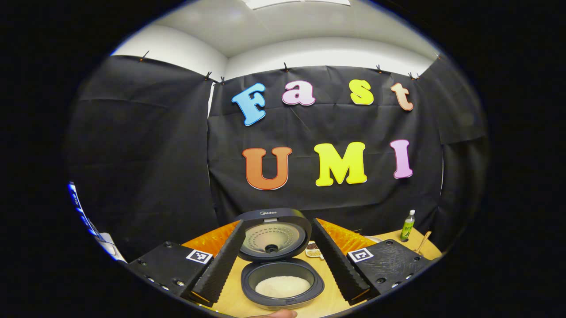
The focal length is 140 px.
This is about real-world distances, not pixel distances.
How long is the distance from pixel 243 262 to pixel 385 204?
0.924m

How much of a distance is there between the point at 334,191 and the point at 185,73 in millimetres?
1381

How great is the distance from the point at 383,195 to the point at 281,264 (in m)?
0.776

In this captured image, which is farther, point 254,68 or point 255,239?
point 254,68

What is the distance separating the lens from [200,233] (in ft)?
2.397

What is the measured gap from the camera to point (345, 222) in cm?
76.0

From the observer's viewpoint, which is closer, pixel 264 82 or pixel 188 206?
pixel 188 206

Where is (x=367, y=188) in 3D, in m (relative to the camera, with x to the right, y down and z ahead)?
(0.528, 0.189, 0.743)

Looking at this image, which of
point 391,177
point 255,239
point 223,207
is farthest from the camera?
point 223,207

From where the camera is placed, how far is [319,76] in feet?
2.704

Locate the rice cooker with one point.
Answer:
(283, 300)

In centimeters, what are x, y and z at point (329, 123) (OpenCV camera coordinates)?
(28.6, -26.3, 79.8)

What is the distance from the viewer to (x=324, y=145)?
2.645 feet

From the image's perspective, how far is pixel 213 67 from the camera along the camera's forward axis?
43.87 inches

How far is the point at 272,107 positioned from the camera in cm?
86.3

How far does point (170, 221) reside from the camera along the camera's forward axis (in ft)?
1.879

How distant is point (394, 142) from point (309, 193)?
68.4cm

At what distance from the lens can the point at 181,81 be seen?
632 mm
